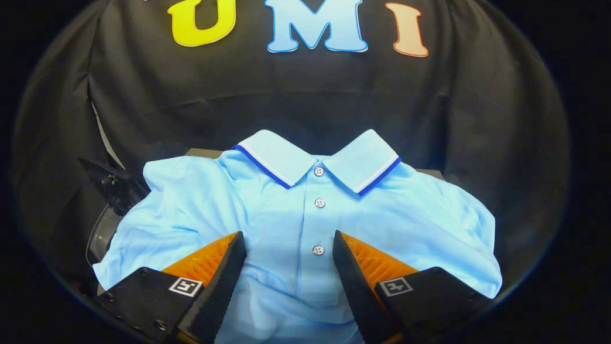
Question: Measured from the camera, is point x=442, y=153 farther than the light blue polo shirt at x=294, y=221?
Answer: Yes.

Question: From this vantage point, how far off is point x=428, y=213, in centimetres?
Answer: 14.4 centimetres.

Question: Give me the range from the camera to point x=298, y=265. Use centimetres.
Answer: 12.5 centimetres.

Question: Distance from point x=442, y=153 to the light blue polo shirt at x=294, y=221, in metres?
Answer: 0.783 metres.

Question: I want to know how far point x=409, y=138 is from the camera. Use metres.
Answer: 0.729 metres.

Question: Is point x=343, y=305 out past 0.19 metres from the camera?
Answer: No.

